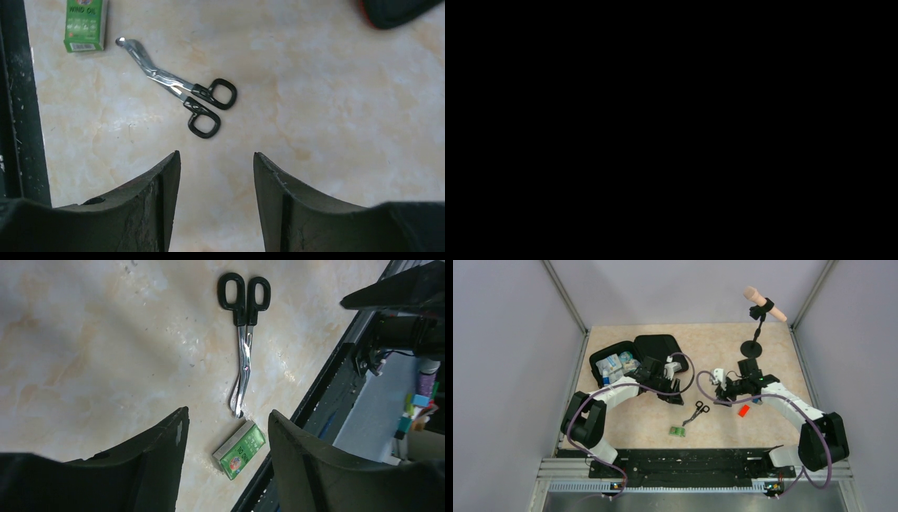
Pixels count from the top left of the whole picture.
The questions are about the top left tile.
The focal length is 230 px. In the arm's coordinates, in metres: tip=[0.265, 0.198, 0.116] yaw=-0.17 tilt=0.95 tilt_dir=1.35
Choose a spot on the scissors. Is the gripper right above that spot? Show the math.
Scissors: at (165, 77)
Spot straight below the gripper: (210, 153)
Error right in the image: about -0.051 m
Error up in the image: about 0.082 m
Image right, in the arm's axes = (cos(yaw), sin(yaw)) = (cos(-0.17), sin(-0.17)) = (0.986, -0.169)
Image up, in the arm's axes = (-sin(yaw), cos(yaw)) = (0.169, 0.986)
Move = error right * image right + error up * image up = -0.051 * (0.986, -0.169) + 0.082 * (0.169, 0.986) = (-0.036, 0.089) m
Goal = tip + move = (0.265, 0.198) + (-0.036, 0.089) = (0.229, 0.287) m
Distance to move = sqrt((-0.036)^2 + 0.089^2) = 0.096 m
Lined up (within 0.02 m)? 0.096 >= 0.02, so no
